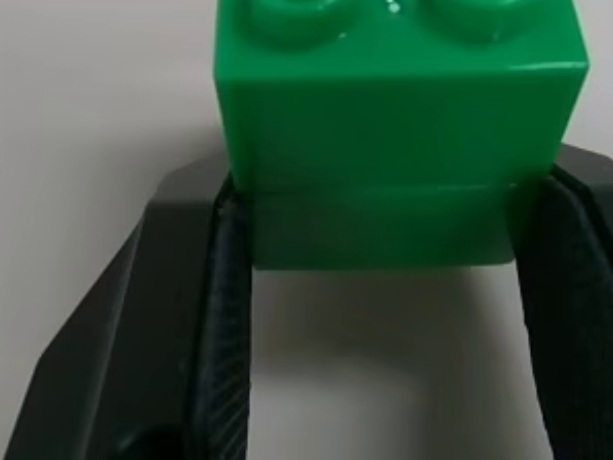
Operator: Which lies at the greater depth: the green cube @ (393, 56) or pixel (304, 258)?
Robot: pixel (304, 258)
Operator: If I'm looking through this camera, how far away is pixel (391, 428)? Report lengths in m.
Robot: 0.099m
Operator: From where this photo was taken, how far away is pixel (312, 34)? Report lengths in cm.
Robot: 7.4cm
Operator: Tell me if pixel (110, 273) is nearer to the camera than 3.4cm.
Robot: nope
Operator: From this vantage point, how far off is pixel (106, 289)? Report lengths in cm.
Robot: 7.4cm
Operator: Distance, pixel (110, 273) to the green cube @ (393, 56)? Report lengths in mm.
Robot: 33mm
